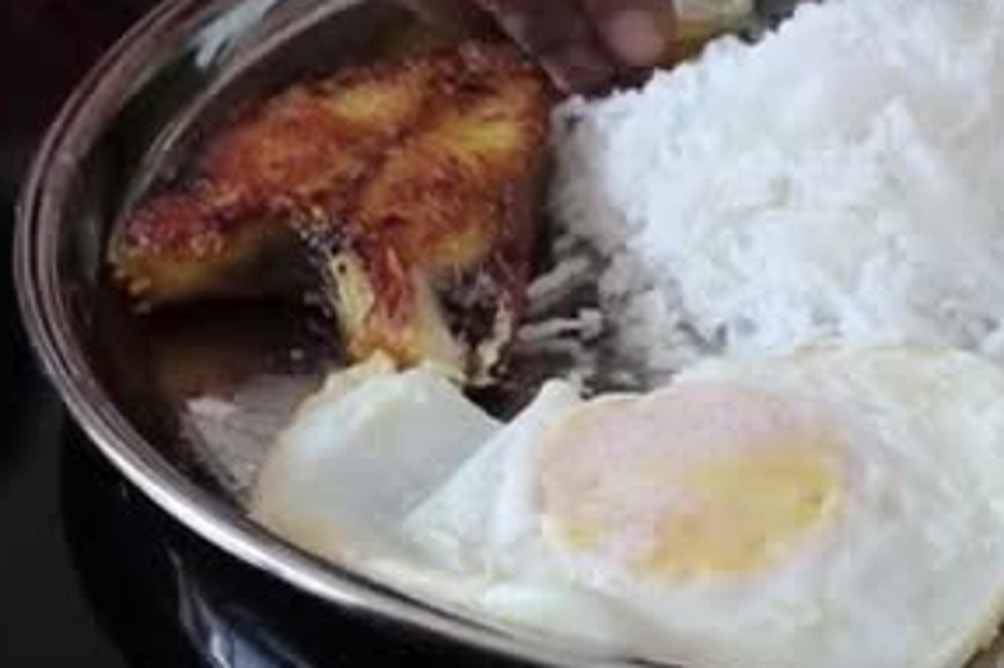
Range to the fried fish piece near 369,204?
around 68.4 centimeters

